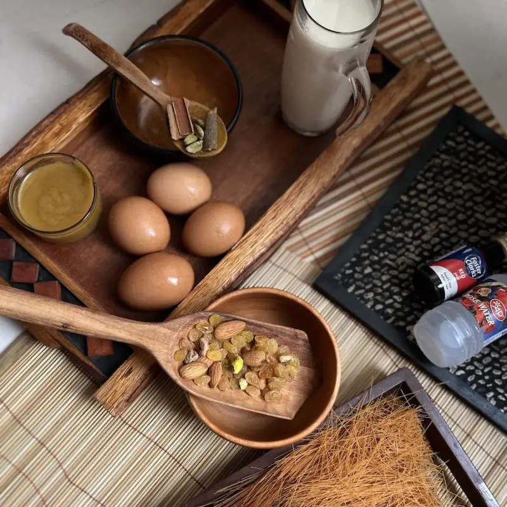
[request] For my lab report, what is the width of the brown egg at pixel (156, 281), in mm? Digits only.
[reply] 41
[request] Looking at the picture, what's the actual width of the shallow wooden bowl at pixel (322, 356), in mm? Digits only.
[reply] 116
[request] How wide must the gripper open to fit around the glass jar of ghee at pixel (55, 198), in mm? Digits only.
[reply] 72
[request] How long is the brown egg at pixel (156, 281) physically, in mm? Digits only.
[reply] 58
[request] How far does the small wooden spoon at pixel (145, 86) extend at its longest, in mm? Digits only.
[reply] 148
